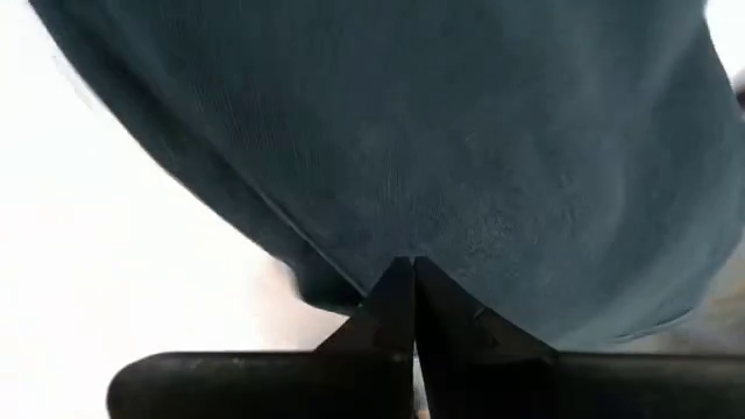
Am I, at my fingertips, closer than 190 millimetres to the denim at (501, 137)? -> Yes
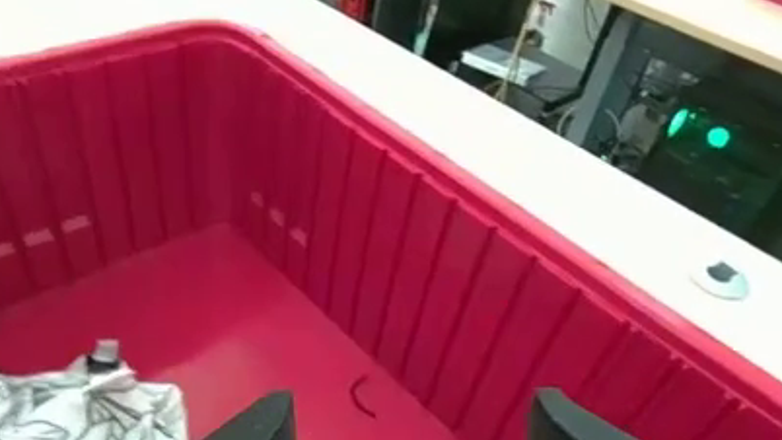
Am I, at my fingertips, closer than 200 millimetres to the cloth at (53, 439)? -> No
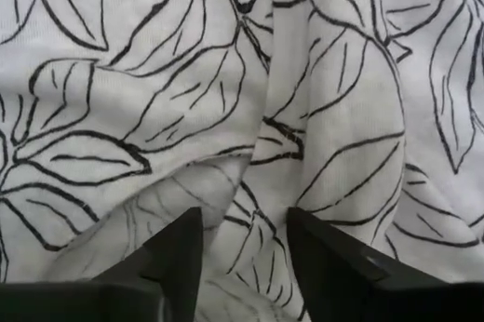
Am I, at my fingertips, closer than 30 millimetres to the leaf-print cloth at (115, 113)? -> No
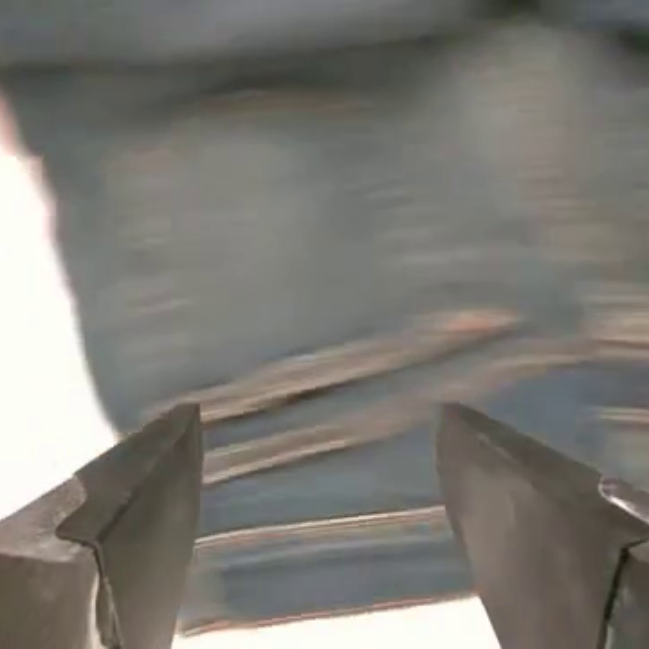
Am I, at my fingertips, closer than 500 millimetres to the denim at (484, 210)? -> Yes
